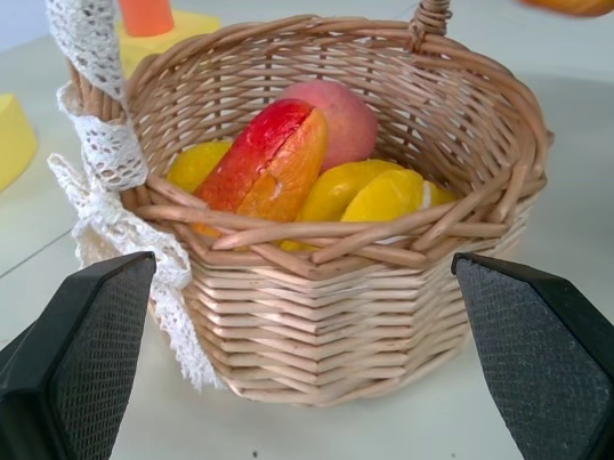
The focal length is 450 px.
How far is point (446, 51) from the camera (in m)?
0.239
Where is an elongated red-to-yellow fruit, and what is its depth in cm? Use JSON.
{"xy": [265, 177], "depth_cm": 20.3}
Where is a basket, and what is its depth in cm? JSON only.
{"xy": [346, 320], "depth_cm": 16.5}
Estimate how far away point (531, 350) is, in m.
0.075
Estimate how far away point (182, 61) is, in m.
0.257
